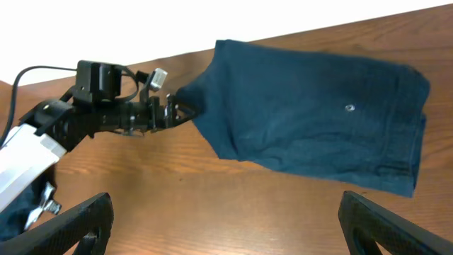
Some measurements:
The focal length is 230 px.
Prompt: The navy fabric near 274,95: how long? No need to be exact. Tell me briefly.
Response: About 20 inches.

Prompt: Tell me the distance from the viewpoint to the navy fabric near 274,95. No need to be exact. Tell me briefly.
Response: 20 inches or so.

